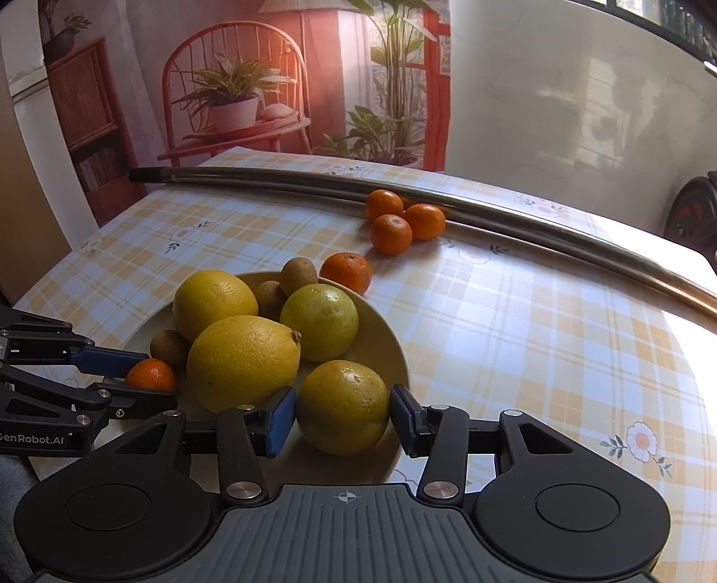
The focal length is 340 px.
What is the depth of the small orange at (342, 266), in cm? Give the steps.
Physical size ≈ 3.7 cm
Endpoints: (326, 259), (371, 280)
Size in the image = √((371 − 326)² + (280 − 259)²) = 50 px
Distance = focal length × physical size / size in the image = 340 × 3.7 / 50 = 25.2 cm
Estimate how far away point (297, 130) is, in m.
0.90
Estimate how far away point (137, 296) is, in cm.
28.6
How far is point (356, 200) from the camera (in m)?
0.36
